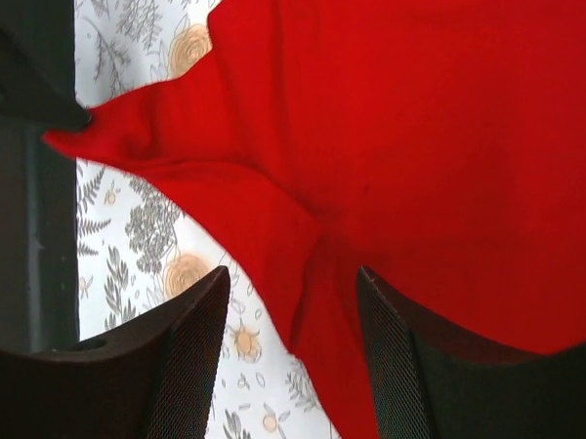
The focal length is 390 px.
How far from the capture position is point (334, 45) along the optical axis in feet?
0.658

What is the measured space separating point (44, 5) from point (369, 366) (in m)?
0.361

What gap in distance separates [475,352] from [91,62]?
0.317m

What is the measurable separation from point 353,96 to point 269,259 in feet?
0.313

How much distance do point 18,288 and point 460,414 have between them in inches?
15.00

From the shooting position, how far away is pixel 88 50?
28.7cm

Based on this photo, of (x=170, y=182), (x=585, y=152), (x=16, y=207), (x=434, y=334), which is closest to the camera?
(x=434, y=334)

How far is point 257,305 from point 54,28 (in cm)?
27.3

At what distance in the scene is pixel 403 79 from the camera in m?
0.186

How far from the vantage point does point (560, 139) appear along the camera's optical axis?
15.7 cm

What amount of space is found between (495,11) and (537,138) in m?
0.059

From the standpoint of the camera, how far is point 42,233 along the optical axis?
12.37 inches

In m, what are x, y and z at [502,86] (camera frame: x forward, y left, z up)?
(0.167, -0.092, 0.058)

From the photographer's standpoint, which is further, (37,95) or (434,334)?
(37,95)

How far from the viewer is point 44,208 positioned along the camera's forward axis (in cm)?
31.2

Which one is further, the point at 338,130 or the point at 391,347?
the point at 338,130

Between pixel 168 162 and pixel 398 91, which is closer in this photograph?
pixel 398 91

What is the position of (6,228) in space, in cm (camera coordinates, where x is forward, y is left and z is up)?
(33.5, 25.2, -0.8)

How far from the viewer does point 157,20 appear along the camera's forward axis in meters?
0.258

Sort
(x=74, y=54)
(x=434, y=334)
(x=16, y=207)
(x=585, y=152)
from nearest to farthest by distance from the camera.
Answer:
(x=434, y=334), (x=585, y=152), (x=74, y=54), (x=16, y=207)

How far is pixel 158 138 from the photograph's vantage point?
8.81 inches

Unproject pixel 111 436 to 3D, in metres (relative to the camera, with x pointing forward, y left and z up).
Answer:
(0.061, 0.029, -0.035)

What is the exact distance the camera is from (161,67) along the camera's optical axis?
25.7 centimetres
